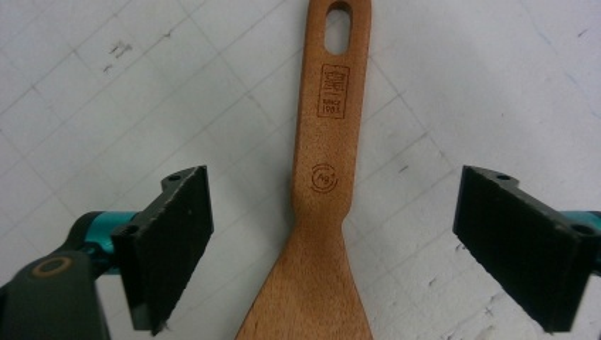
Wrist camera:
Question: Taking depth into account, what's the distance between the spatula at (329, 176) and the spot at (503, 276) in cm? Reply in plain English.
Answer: Straight-line distance, the spatula at (329, 176) to the spot at (503, 276): 6.1cm.

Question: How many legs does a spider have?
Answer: Eight legs

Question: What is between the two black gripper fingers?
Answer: A wooden spatula

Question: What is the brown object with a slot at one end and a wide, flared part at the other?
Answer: It is a wooden spatula.

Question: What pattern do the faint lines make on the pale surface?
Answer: A grid of crossing lines

